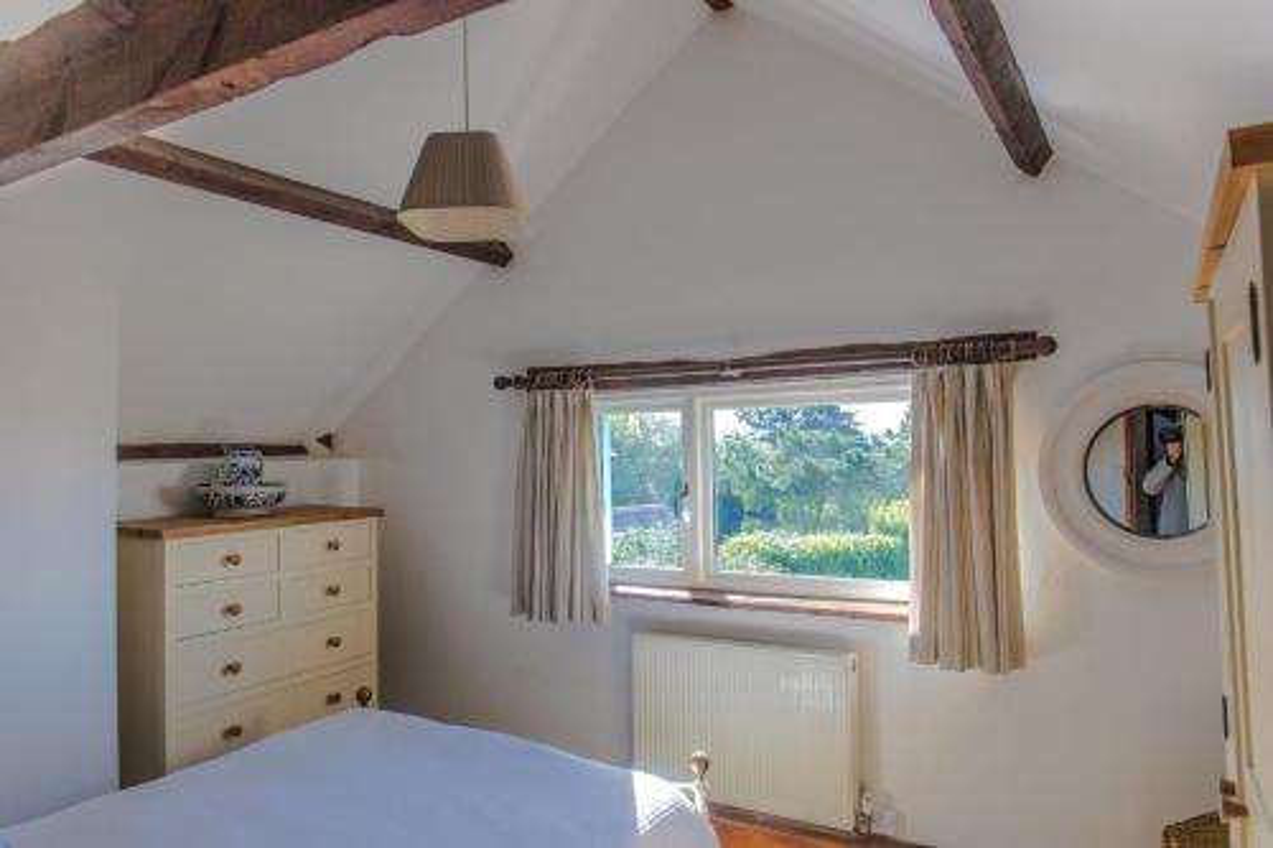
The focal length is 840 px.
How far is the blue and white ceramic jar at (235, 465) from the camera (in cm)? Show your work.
Edges: (215, 465), (264, 465)
Real span ≈ 20.3 cm
Span in pixels = 264 − 215 = 49 px
Distance from the camera = focal length × real span / span in pixels = 840 × 20.3 / 49 = 348.0 cm
